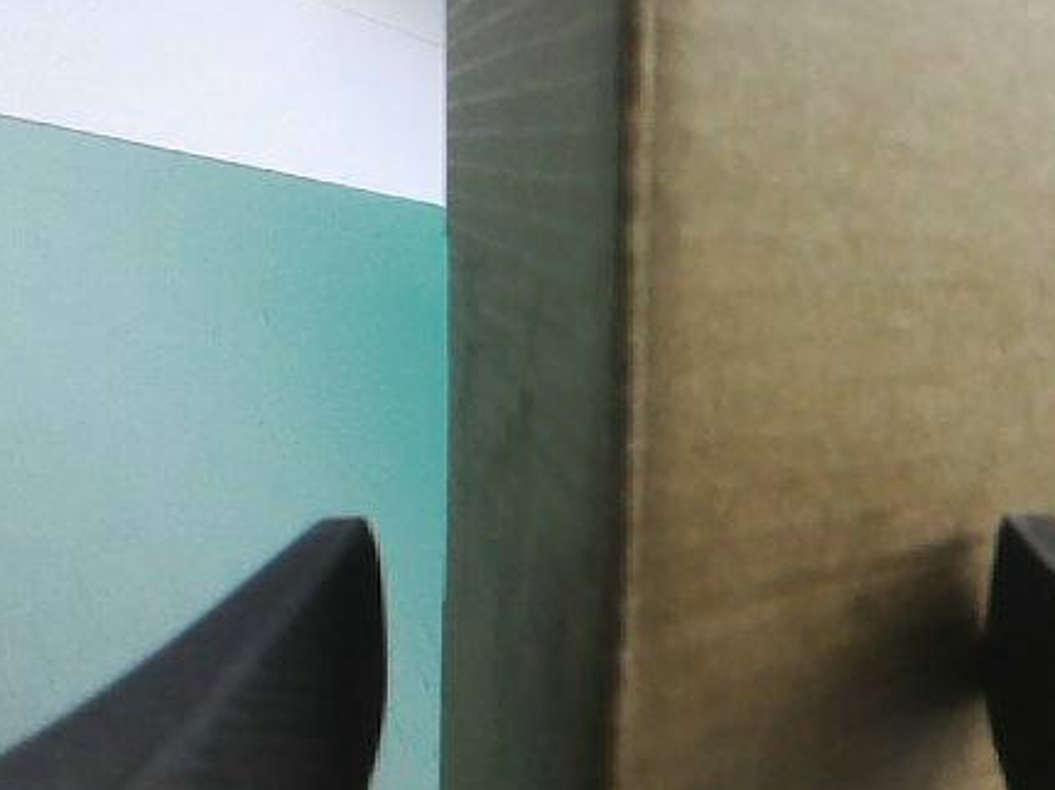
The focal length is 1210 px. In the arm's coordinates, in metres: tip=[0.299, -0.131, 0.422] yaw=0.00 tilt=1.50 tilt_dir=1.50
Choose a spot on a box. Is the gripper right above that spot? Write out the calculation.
Box: pixel (867, 69)
Going straight down, the gripper lands at: (701, 603)
Offset right in the picture ≈ -0.025 m, ignoring height (the point only appears right of the landing spot because of the viewpoint)
Offset up in the picture ≈ 0.013 m
Picture right, in the arm's axes = (cos(yaw), sin(yaw)) = (cos(0.00), sin(0.00)) = (1.000, 0.000)
Picture up, in the arm's axes = (-sin(yaw), cos(yaw)) = (0.000, 1.000)
Move = offset right · picture right + offset up · picture up = -0.025 · (1.000, 0.000) + 0.013 · (0.000, 1.000) = (-0.025, 0.013) m
Goal = tip + move = (0.299, -0.131) + (-0.025, 0.013) = (0.274, -0.118) m
Distance to move = √((-0.025)² + 0.013²) = 0.028 m
Lined up (within 0.02 m)? 0.028 ≥ 0.02, so no
